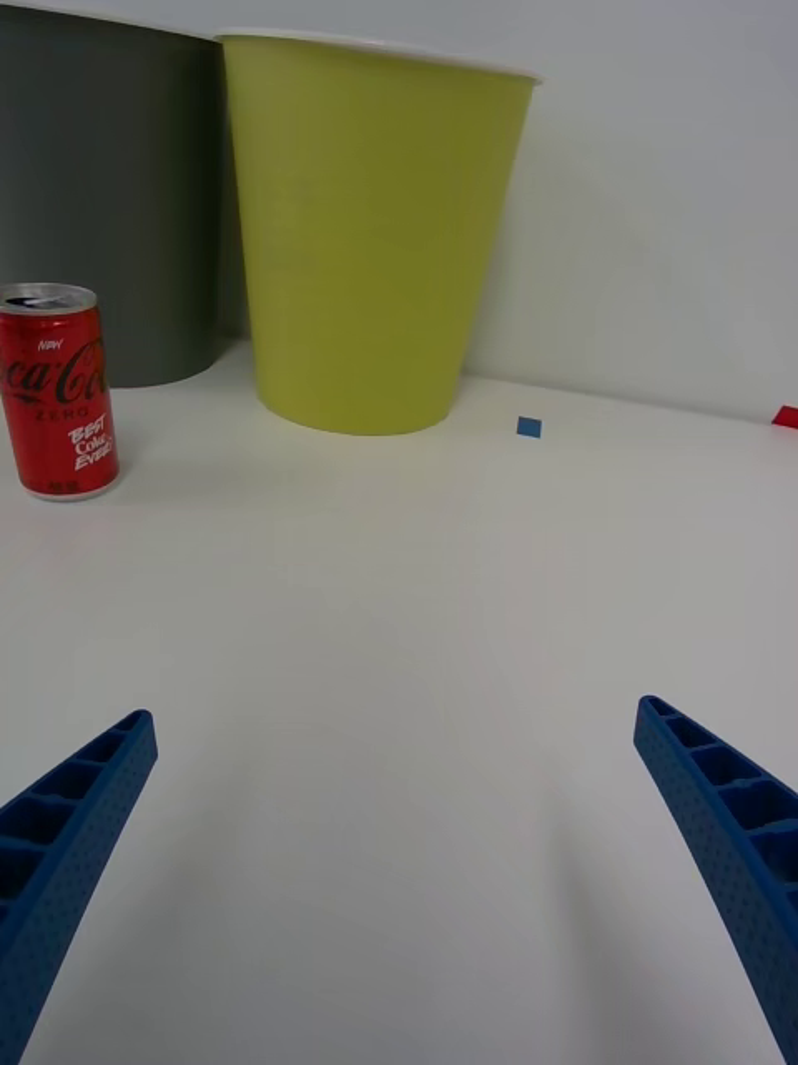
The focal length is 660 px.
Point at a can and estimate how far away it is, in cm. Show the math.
Position in the image: (55, 415)
Edge pixels: (41, 284), (68, 497)
Size in the image = sqrt((68 - 41)^2 + (497 - 284)^2) = 215 px
True size: about 11.0 cm
Depth = focal length * true size / size in the image = 660 * 11.0 / 215 = 33.8 cm
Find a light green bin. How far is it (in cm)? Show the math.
Position in the image: (373, 233)
Edge pixels: (309, 426), (381, 45)
Size in the image = sqrt((381 - 309)^2 + (426 - 45)^2) = 388 px
True size: about 22.9 cm
Depth = focal length * true size / size in the image = 660 * 22.9 / 388 = 39.0 cm
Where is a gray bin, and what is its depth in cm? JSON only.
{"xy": [107, 200], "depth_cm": 42.0}
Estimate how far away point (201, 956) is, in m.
0.17
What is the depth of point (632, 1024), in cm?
17.2
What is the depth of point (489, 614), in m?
0.31
